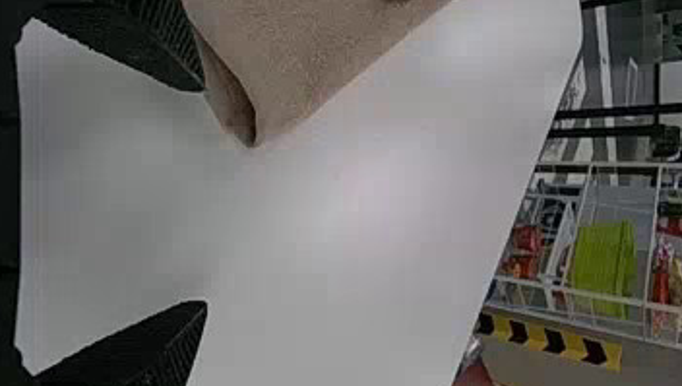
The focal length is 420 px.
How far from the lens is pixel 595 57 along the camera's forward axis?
15.791 ft

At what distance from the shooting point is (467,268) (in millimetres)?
542

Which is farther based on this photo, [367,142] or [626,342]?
[626,342]

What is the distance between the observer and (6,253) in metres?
0.10

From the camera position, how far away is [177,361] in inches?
6.46

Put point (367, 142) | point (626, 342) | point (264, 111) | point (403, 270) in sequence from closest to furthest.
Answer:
point (264, 111) → point (367, 142) → point (403, 270) → point (626, 342)

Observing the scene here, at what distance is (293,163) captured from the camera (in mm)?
315

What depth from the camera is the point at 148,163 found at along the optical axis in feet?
0.78

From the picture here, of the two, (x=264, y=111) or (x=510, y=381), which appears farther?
(x=510, y=381)

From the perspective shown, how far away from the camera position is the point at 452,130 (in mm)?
495

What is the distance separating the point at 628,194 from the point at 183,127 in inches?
105.78

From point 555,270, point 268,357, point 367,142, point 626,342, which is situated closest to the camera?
point 268,357

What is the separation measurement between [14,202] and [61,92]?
13.2 cm

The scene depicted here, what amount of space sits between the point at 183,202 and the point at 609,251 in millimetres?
1785

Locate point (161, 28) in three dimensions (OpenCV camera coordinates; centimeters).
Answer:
(-6.5, -6.1, 15.9)

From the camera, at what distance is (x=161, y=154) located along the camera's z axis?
0.794 feet

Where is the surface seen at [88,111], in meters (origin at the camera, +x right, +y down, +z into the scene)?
(-0.123, -0.040, 0.214)

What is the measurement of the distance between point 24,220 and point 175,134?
82 mm

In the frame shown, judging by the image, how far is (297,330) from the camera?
324 millimetres

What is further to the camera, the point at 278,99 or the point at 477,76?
the point at 477,76

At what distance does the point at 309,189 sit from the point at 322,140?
41mm

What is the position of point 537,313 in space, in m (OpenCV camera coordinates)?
(0.903, 0.552, 1.861)

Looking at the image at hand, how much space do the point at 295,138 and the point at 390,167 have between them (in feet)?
0.40
